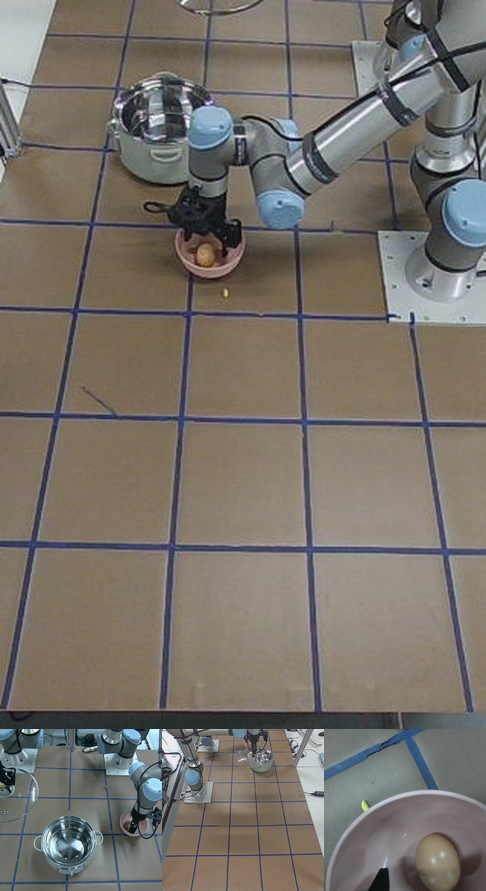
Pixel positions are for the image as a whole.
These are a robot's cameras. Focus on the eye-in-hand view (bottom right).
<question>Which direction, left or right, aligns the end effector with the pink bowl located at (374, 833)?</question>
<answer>left</answer>
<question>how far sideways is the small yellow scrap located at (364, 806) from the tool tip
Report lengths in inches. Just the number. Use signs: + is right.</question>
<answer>-3.2</answer>
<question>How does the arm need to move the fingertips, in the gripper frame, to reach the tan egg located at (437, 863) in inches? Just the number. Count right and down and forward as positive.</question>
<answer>0.0, -0.4, -0.2</answer>
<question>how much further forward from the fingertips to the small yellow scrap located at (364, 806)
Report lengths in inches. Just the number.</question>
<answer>1.1</answer>
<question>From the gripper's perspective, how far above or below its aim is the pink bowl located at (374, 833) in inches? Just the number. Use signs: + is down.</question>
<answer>-1.5</answer>
